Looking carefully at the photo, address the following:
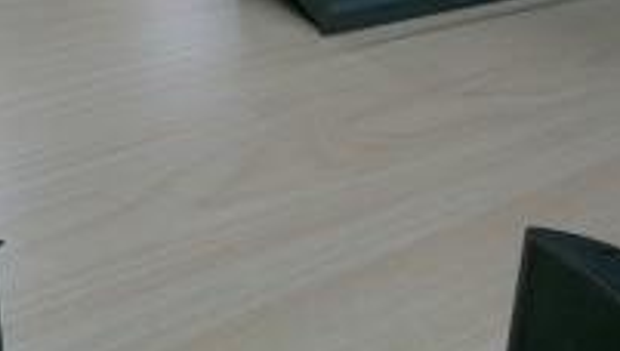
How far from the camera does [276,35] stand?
15.59 inches

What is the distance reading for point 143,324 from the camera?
0.191 metres

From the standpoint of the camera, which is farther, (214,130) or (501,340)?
(214,130)

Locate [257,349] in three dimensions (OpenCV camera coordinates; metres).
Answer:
(-0.015, 0.050, 0.190)

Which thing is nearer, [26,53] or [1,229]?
[1,229]

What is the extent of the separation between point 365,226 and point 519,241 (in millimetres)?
55

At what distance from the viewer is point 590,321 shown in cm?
8.3

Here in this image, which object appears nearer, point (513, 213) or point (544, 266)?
point (544, 266)

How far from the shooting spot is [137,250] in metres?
0.219

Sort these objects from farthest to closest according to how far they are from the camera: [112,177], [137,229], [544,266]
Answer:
[112,177]
[137,229]
[544,266]

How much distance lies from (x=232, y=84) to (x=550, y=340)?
0.862 feet

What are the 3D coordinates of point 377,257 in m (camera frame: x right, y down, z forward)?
(0.022, 0.028, 0.233)

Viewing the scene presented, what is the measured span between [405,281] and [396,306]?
0.013 meters

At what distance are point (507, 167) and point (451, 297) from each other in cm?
9.2

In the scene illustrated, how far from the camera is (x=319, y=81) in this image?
1.140 feet

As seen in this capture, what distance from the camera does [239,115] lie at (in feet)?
1.006

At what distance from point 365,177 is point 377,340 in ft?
0.292

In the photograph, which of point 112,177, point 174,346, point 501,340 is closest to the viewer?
point 174,346

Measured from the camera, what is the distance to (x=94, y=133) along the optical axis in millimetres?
280

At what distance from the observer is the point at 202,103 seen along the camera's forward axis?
31.4 centimetres

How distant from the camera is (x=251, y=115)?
30.8 centimetres

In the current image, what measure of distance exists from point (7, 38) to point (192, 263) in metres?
0.217

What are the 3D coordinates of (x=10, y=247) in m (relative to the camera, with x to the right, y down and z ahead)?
(-0.100, 0.024, 0.211)
